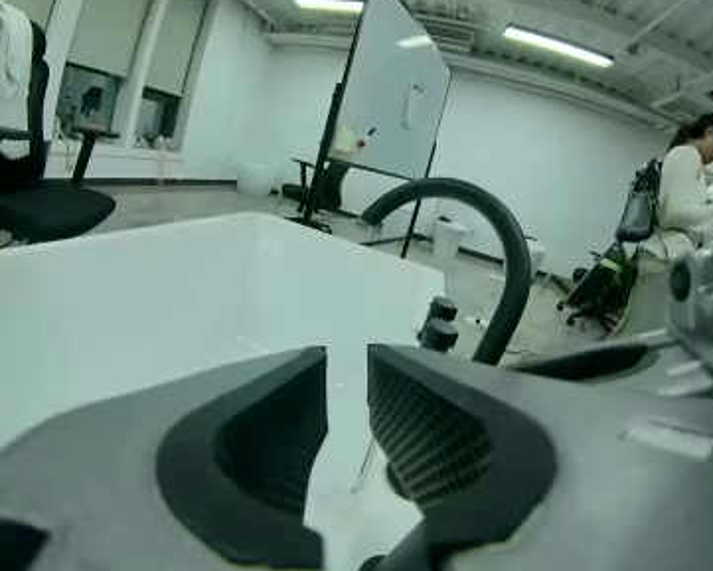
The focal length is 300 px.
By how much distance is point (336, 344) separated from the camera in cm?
105.7

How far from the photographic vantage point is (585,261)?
379.1 centimetres

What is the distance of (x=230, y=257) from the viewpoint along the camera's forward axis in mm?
982

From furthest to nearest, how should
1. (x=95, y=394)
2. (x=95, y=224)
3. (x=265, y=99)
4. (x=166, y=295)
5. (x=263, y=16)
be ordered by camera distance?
(x=265, y=99) > (x=263, y=16) > (x=95, y=224) > (x=166, y=295) > (x=95, y=394)

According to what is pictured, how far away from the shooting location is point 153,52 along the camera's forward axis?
7.441ft

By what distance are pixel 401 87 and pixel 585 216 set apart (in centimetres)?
370.8

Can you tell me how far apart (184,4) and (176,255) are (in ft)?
12.564

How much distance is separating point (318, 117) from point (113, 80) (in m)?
2.834

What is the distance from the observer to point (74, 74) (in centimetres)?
179.1

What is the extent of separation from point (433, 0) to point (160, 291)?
12.342ft

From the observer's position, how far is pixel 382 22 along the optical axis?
1011mm

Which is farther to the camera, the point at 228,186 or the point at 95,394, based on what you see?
the point at 228,186

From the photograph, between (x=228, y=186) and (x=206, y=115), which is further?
(x=228, y=186)

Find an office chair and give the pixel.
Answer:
[26,180]

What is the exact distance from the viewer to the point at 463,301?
8.209ft

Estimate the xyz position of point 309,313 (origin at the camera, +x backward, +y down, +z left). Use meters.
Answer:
(-1.078, 0.101, 0.167)

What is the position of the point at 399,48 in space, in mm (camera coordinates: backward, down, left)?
(-1202, -1184, -243)

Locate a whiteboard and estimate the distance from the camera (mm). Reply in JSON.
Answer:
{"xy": [392, 81], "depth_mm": 1276}

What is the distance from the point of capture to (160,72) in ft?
8.247
